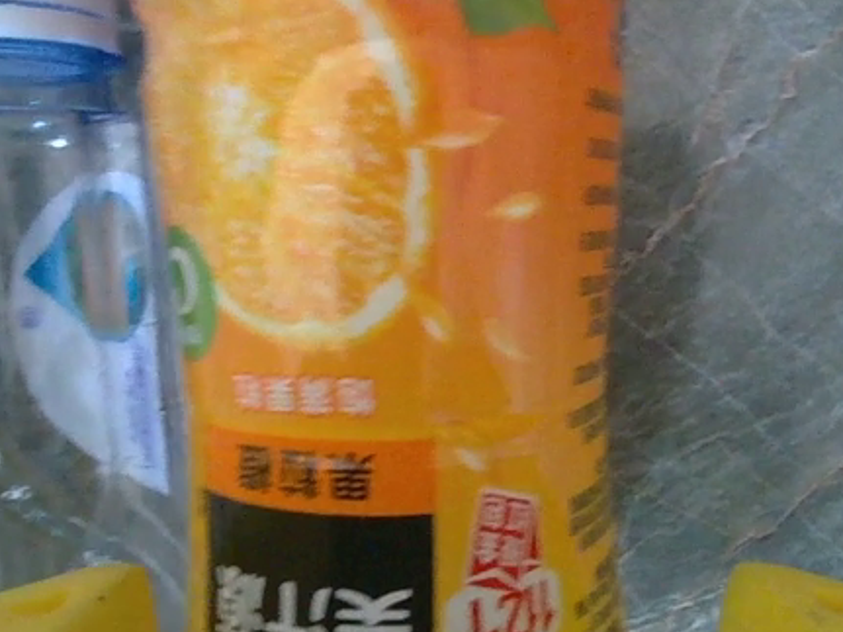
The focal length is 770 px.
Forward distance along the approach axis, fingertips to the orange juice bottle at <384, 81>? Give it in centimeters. 0.6cm forward.
